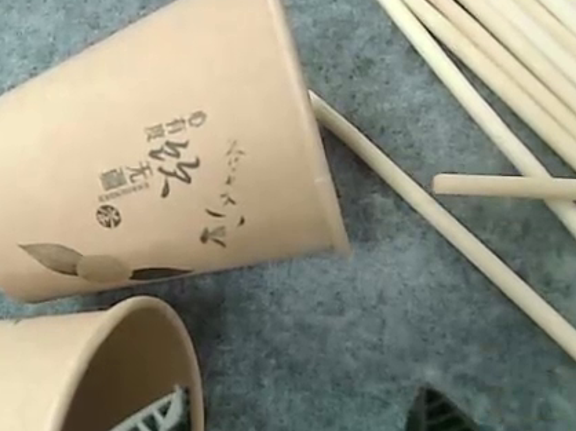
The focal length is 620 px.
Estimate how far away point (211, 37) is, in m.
0.117
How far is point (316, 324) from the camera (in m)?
0.169
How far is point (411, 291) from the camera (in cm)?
16.8
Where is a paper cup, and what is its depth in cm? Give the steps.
Pixel: (159, 157)
Edges: (97, 44), (163, 277)
Size in pixels = √((163 − 97)² + (277 − 44)²) = 242 px
Physical size ≈ 5.1 cm
Distance from the camera = focal length × physical size ÷ size in pixels = 620 × 5.1 ÷ 242 = 13.1 cm
